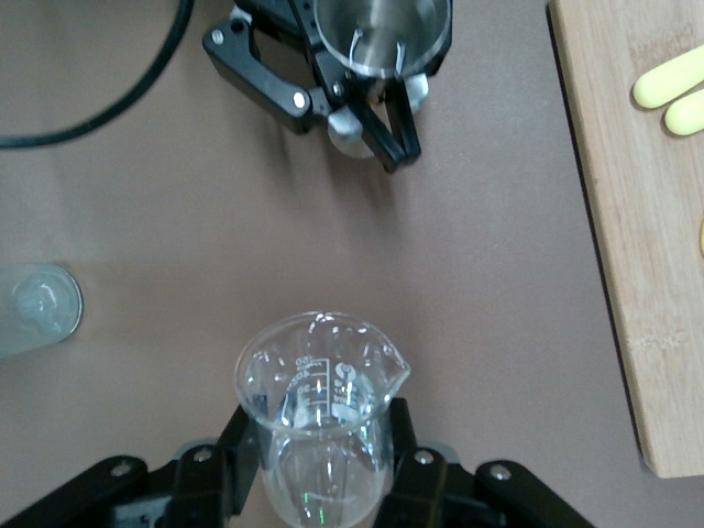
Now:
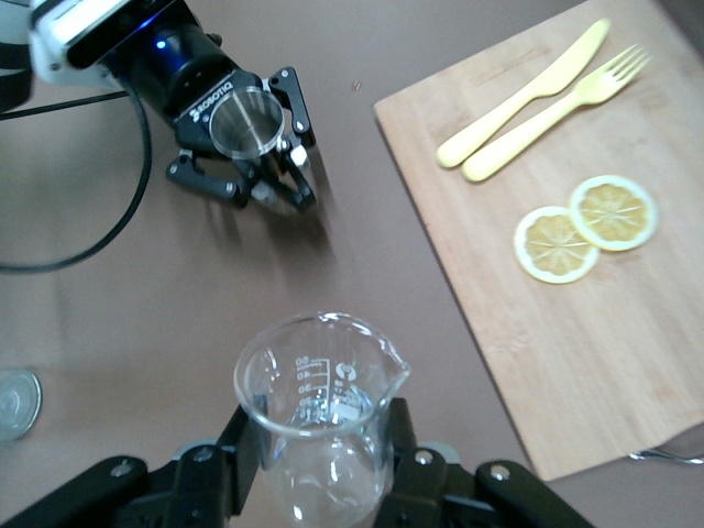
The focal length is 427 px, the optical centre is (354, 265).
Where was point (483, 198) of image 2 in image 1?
[679, 158]
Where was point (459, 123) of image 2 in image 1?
[676, 42]
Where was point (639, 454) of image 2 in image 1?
out of view
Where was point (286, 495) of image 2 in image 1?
moved
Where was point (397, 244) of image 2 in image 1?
[543, 193]
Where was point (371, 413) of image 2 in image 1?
moved
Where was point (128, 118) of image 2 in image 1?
out of view
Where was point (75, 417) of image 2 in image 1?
[124, 328]
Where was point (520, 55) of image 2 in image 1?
out of view
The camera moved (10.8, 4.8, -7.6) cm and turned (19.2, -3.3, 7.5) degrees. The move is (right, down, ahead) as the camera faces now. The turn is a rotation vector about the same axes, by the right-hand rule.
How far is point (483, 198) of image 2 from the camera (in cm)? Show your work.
In image 1: (679, 158)
Lens distortion: small
Corrected for the turn = (679, 158) rotated by (-19.2, 3.3, -7.5) degrees = (697, 258)
Disparity in x = 697 - 483 = 214 px
Pixels from centre = 697 - 354 = 343 px
Depth = (focal length * move right - pixels from centre * move ahead) / disparity = (427 * 10.8 - 343 * (-7.6)) / 214 = (4611.6 - (-2606.8)) / 214 = 7218.4 / 214 = 33.7 cm
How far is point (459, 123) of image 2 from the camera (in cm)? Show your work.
In image 1: (676, 42)
Lens distortion: small
Corrected for the turn = (676, 42) rotated by (-19.2, 3.3, -7.5) degrees = (653, 160)
Disparity in x = 653 - 459 = 194 px
Pixels from centre = 653 - 354 = 299 px
Depth = (focal length * move right - pixels from centre * move ahead) / disparity = (427 * 10.8 - 299 * (-7.6)) / 194 = (4611.6 - (-2272.4)) / 194 = 6884 / 194 = 35.5 cm
